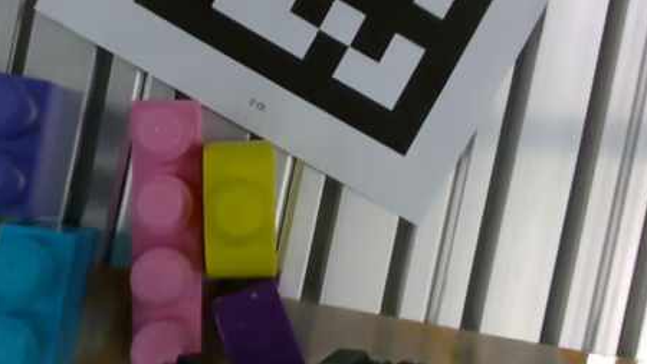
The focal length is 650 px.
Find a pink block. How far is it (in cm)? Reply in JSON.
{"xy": [164, 228], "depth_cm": 27.6}
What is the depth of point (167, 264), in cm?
27.7
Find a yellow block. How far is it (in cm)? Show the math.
Position in the image: (239, 210)
Edges: (237, 143), (241, 277)
Apparent size = √((241 - 237)² + (277 - 143)²) = 134 px
Actual size ≈ 5.9 cm
Depth = focal length · actual size / apparent size = 650 · 5.9 / 134 = 28.6 cm
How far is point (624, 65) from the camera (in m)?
0.32
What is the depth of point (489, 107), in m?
0.32
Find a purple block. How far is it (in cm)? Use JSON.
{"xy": [259, 331], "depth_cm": 28.4}
